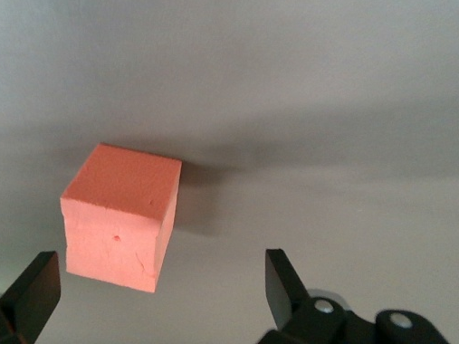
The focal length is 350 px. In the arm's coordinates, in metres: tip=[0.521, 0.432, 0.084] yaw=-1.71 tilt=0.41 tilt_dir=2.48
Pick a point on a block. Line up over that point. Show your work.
Block: pixel (121, 218)
Spot straight below the gripper: (193, 165)
Error right in the picture ≈ -0.027 m
Error up in the picture ≈ 0.003 m
Picture right, in the arm's axes = (cos(yaw), sin(yaw)) = (cos(-1.71), sin(-1.71)) = (-0.139, -0.990)
Picture up, in the arm's axes = (-sin(yaw), cos(yaw)) = (0.990, -0.139)
Move = error right × picture right + error up × picture up = -0.027 × (-0.139, -0.990) + 0.003 × (0.990, -0.139) = (0.007, 0.026) m
Target = tip + move = (0.521, 0.432) + (0.007, 0.026) = (0.528, 0.458) m
Length of the move = √(0.007² + 0.026²) = 0.027 m
Lined up before the move (within 0.02 m)? 0.027 ≥ 0.02, so no
